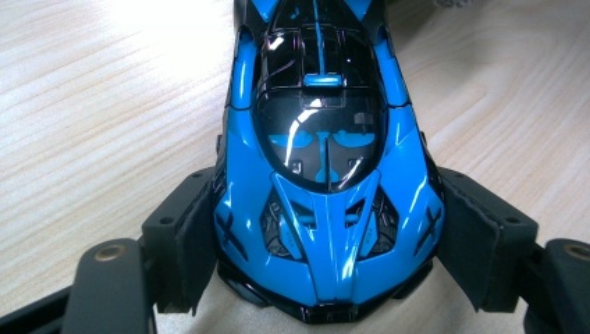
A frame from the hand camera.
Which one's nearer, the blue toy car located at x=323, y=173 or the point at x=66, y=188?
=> The blue toy car located at x=323, y=173
